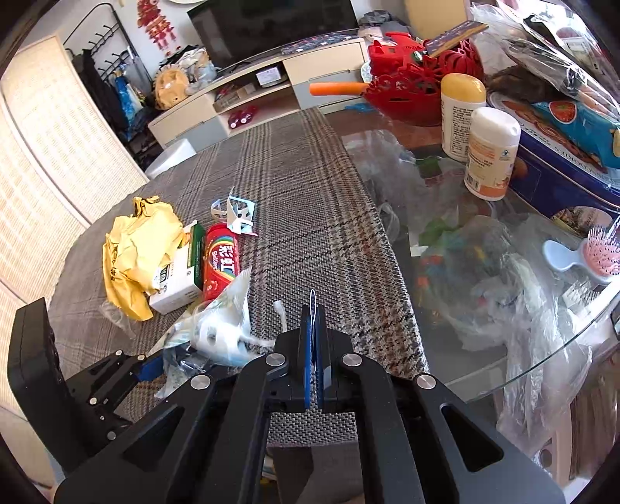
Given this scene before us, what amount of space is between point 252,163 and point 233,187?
0.057m

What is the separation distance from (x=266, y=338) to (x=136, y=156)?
230.0 centimetres

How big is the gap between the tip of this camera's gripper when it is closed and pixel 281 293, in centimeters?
6.9

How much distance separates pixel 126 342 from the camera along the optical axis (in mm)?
214

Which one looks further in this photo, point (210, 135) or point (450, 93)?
point (210, 135)

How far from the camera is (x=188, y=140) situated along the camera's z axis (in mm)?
1339

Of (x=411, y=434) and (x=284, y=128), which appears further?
(x=284, y=128)

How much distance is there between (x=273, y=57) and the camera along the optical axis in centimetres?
104.5

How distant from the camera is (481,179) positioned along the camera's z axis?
6.93 inches

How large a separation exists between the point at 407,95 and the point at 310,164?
156 mm

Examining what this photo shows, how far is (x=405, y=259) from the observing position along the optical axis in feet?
0.905

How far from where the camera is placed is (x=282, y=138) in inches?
14.67

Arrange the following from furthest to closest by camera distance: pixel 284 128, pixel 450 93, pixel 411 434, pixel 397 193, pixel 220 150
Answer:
pixel 220 150, pixel 284 128, pixel 397 193, pixel 450 93, pixel 411 434

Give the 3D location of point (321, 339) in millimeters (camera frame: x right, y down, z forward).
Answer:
(5, 34, 91)

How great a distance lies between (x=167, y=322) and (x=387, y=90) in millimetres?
372

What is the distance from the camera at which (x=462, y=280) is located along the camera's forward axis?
8.66 inches

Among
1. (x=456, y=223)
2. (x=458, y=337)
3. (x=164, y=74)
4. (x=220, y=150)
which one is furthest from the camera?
(x=164, y=74)

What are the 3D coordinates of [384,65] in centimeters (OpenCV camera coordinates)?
(10.9, -27.4, 25.1)

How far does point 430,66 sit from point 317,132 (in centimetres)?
20.7

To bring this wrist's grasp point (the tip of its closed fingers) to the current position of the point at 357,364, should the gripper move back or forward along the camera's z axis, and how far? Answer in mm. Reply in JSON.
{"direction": "back", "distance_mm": 55}

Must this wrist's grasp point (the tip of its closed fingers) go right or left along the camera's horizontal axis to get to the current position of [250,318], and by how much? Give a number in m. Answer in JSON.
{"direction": "left", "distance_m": 0.050}

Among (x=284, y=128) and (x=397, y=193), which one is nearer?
(x=397, y=193)

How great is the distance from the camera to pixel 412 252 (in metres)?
0.275

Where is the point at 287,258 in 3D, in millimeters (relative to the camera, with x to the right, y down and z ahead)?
(-20, 4, 213)

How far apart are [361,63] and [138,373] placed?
158.4cm

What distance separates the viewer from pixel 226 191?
1.054 ft

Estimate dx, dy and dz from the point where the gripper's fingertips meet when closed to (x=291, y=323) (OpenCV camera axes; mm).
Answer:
(-15, 15, 46)
